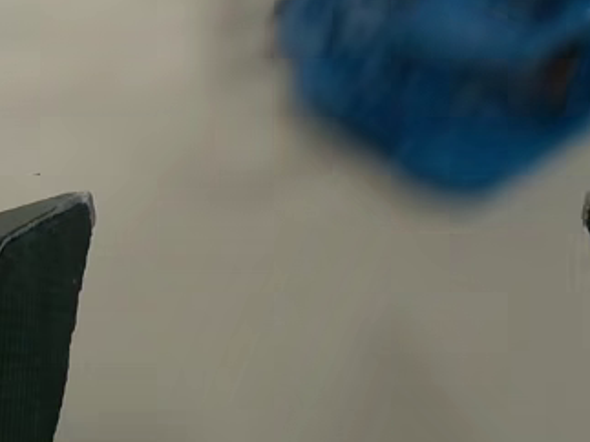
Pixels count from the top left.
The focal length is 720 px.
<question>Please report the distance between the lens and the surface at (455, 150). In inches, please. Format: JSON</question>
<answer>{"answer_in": 8.0}</answer>
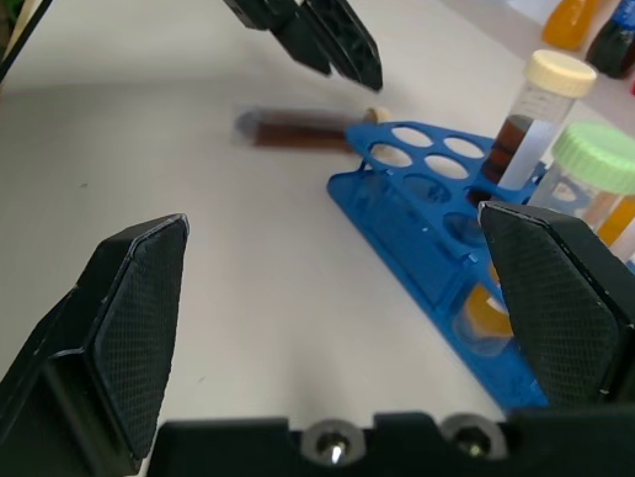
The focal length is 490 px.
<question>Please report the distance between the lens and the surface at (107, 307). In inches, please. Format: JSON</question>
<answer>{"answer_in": 2.6}</answer>
